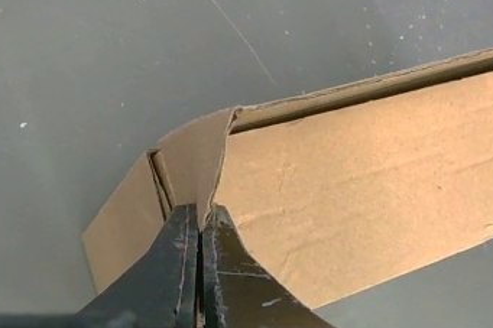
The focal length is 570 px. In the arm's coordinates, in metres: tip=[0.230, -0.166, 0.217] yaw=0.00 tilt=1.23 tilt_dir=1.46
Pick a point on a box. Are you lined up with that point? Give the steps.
Box: at (353, 185)
Spot straight below the gripper: (103, 291)
Offset right in the picture ~ 0.059 m
Offset up in the picture ~ 0.020 m
Picture right, in the arm's axes = (cos(yaw), sin(yaw)) = (cos(0.00), sin(0.00)) = (1.000, 0.000)
Picture up, in the arm's axes = (-sin(yaw), cos(yaw)) = (0.000, 1.000)
Move = offset right * picture right + offset up * picture up = 0.059 * (1.000, 0.000) + 0.020 * (0.000, 1.000) = (0.059, 0.020) m
Target = tip + move = (0.230, -0.166) + (0.059, 0.020) = (0.289, -0.146) m
Distance to move = sqrt(0.059**2 + 0.020**2) = 0.062 m
Lined up (within 0.02 m)? 0.062 >= 0.02, so no
